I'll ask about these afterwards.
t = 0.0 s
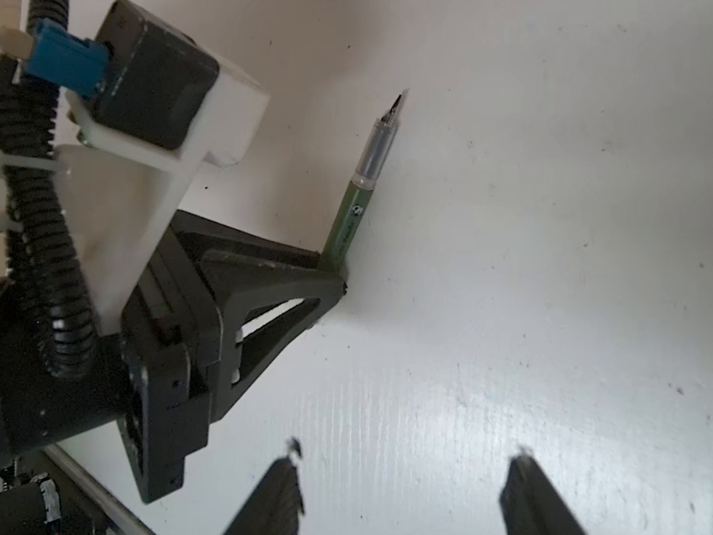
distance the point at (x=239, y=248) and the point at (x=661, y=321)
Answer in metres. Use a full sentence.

The point at (x=239, y=248) and the point at (x=661, y=321) are 0.165 meters apart.

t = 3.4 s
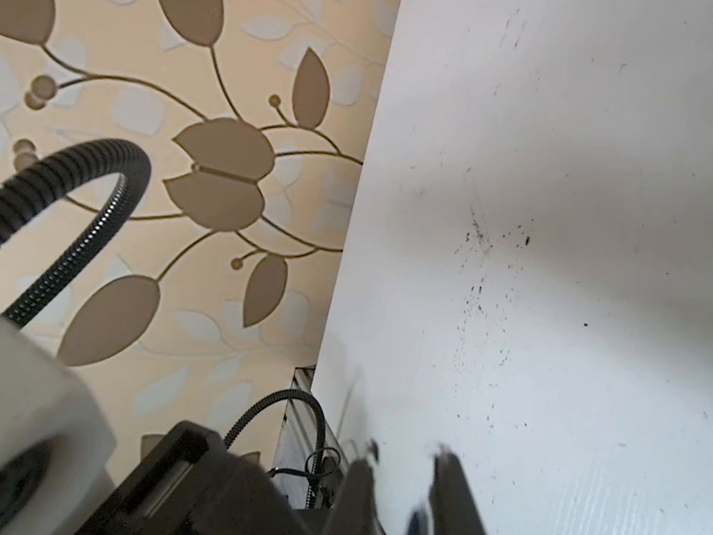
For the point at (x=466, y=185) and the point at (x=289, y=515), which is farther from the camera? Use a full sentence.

Of the point at (x=466, y=185) and the point at (x=289, y=515), the one farther from the camera is the point at (x=466, y=185).

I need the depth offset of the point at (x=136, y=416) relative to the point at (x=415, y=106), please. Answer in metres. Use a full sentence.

The depth gap between the point at (x=415, y=106) and the farther point at (x=136, y=416) is 0.186 meters.

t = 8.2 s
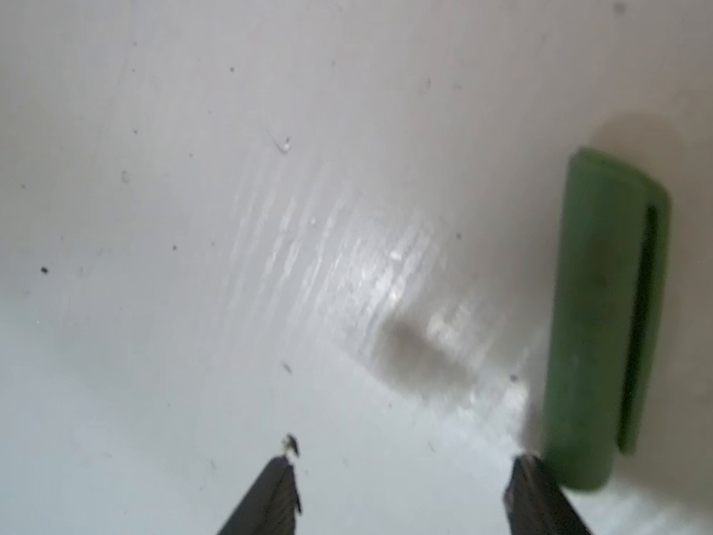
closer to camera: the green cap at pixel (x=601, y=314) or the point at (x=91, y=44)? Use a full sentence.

Looking at the green cap at pixel (x=601, y=314) and the point at (x=91, y=44), the camera sits closer to the green cap at pixel (x=601, y=314).

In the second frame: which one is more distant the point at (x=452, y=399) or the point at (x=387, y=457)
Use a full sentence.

Checking the point at (x=452, y=399) against the point at (x=387, y=457), the farther from the camera turns out to be the point at (x=387, y=457).

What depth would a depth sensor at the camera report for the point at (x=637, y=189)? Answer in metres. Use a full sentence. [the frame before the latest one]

The estimated depth of the point at (x=637, y=189) from the camera is 0.261 meters.

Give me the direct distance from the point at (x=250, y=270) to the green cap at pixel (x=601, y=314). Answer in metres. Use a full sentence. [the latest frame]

The point at (x=250, y=270) and the green cap at pixel (x=601, y=314) are 0.080 meters apart.

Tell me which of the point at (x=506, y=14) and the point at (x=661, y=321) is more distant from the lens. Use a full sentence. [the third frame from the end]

In terms of distance to the camera, between the point at (x=506, y=14) and the point at (x=661, y=321) the larger belongs to the point at (x=506, y=14).

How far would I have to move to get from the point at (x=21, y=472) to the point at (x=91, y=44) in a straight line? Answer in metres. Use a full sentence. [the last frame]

A string stretched from the point at (x=21, y=472) to the point at (x=91, y=44) would measure 0.169 meters.

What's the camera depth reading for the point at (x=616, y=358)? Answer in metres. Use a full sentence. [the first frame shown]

The point at (x=616, y=358) has a depth from the camera of 0.163 meters.

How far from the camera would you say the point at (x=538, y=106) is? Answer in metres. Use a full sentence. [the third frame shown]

The point at (x=538, y=106) sits 0.080 meters from the camera.

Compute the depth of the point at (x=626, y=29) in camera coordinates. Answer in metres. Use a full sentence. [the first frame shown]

Relative to the camera, the point at (x=626, y=29) sits at a depth of 0.152 meters.

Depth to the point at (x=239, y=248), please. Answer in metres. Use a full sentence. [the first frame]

The camera is separated from the point at (x=239, y=248) by 0.216 meters.

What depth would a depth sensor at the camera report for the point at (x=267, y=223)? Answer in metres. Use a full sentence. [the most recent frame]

The point at (x=267, y=223) appears at a camera distance of 0.116 meters.

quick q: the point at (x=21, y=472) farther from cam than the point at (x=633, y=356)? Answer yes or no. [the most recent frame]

Yes.

